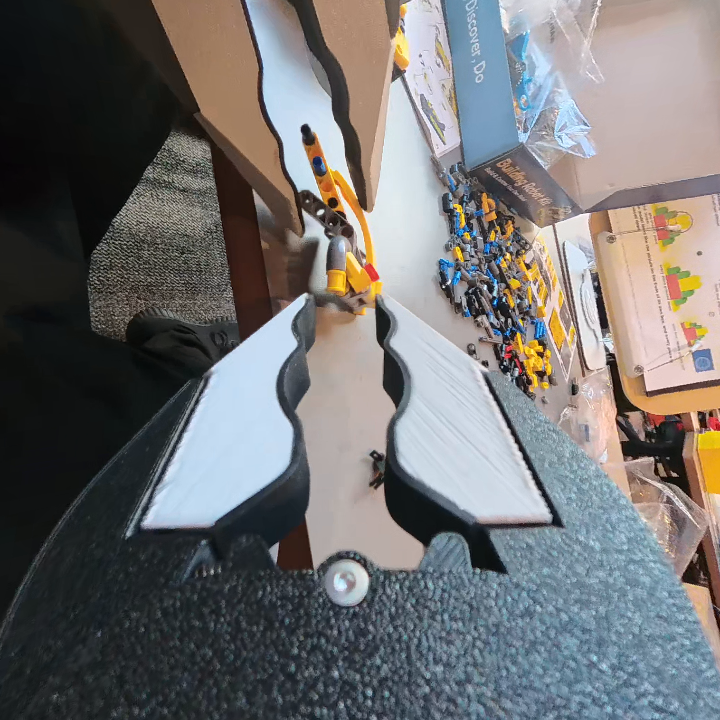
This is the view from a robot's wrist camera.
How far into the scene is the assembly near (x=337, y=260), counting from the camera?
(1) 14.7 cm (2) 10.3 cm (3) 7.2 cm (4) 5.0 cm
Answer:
(1) 14.7 cm
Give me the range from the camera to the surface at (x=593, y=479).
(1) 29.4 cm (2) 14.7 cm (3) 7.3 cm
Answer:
(3) 7.3 cm
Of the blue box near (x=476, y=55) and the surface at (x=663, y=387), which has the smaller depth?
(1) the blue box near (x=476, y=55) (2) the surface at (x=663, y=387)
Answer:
(1) the blue box near (x=476, y=55)
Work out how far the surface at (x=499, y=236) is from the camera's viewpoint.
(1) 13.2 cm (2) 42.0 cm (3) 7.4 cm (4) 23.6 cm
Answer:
(2) 42.0 cm
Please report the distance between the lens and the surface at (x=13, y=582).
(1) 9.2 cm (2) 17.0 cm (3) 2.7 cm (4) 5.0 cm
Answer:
(2) 17.0 cm
